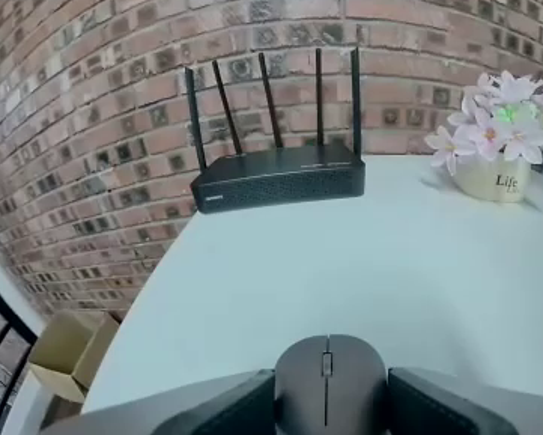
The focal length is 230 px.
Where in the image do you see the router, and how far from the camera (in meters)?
(282, 167), 0.325 meters

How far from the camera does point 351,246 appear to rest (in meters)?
0.21

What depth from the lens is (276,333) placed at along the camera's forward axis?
145 millimetres

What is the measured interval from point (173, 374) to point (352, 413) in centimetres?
11.8

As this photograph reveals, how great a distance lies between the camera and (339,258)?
0.662 feet

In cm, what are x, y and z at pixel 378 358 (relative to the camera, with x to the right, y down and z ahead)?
(5.5, 7.6, 9.8)

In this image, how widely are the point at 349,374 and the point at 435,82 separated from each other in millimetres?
609

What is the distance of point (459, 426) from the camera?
37 mm

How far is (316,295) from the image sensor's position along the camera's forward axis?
0.549 ft

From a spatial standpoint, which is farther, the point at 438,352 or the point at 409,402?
the point at 438,352

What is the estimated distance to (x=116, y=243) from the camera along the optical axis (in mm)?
731

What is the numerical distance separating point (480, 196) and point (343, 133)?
329mm

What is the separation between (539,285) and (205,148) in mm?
642

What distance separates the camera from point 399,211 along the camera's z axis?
0.26 metres

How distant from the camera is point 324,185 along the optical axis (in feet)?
1.01

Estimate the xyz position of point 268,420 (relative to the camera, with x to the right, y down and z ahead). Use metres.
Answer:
(-0.007, 0.097, 0.085)

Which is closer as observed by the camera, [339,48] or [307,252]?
[307,252]

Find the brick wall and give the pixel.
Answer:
[143,17]

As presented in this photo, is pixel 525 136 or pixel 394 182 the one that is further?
pixel 394 182
